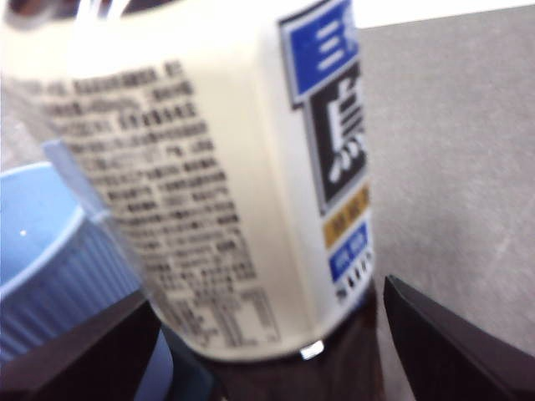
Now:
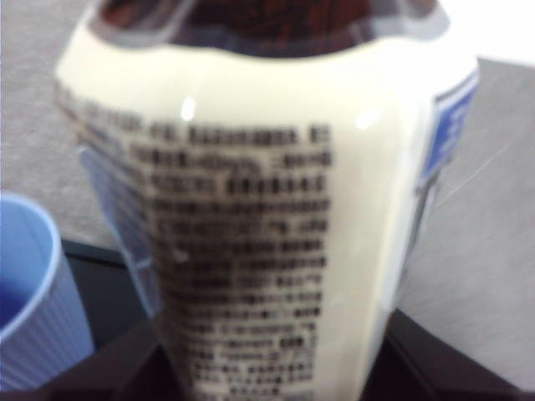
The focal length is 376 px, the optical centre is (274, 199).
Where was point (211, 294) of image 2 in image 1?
moved
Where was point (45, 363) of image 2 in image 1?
hidden
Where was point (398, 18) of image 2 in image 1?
out of view
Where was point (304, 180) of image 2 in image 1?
moved
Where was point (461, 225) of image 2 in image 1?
out of view
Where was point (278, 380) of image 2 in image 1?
moved
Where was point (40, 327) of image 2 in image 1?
[61, 298]
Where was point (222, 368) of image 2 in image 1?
moved
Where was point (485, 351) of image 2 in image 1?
out of view
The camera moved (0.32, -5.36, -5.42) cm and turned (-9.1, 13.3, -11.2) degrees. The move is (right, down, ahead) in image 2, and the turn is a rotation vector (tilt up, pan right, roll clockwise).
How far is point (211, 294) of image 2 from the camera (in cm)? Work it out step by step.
Same point in image 1: it moved, so can't triangulate
Estimated depth ≈ 6.1 cm
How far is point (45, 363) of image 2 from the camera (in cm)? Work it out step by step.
Same point in image 1: hidden, so can't triangulate
Estimated depth ≈ 16.7 cm
